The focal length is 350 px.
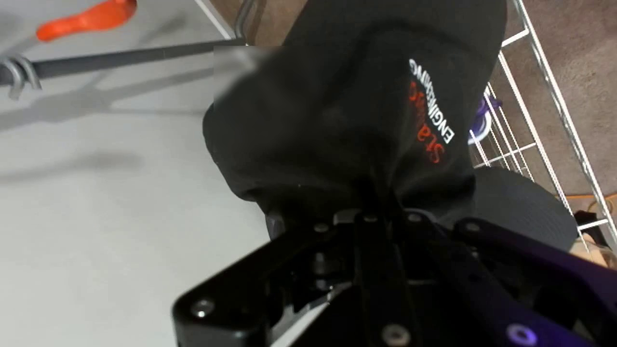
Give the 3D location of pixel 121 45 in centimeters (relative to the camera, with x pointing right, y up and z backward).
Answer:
(-50.0, 34.0, -93.2)

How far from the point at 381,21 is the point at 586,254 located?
757 mm

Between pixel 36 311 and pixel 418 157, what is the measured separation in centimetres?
61.7

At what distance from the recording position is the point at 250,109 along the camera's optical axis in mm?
148

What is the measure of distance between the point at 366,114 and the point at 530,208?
352 mm

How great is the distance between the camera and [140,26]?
1.035 meters

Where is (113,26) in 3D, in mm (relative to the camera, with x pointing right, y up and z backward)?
(-196, 147, -351)

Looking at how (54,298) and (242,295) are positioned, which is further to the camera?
(54,298)

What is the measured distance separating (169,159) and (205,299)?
0.835 metres

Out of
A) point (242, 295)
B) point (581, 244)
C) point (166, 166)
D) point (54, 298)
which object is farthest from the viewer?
point (166, 166)

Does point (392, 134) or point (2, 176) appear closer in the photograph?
point (392, 134)

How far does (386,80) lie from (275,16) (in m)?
1.372

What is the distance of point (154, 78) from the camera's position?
3.138 ft

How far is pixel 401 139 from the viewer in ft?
0.465

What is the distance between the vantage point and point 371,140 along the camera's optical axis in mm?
140

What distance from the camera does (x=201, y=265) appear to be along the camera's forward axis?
77.6cm

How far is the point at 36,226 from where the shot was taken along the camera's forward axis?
571 millimetres

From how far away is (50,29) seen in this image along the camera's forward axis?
33.0 cm

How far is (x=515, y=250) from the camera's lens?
4.26 inches

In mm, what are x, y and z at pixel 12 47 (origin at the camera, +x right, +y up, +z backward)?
(-586, 249, -695)

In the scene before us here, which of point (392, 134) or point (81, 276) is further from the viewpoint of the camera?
point (81, 276)

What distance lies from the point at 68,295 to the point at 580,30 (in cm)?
151.8

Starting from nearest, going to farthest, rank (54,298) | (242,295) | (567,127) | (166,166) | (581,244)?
(242,295) < (567,127) < (54,298) < (581,244) < (166,166)
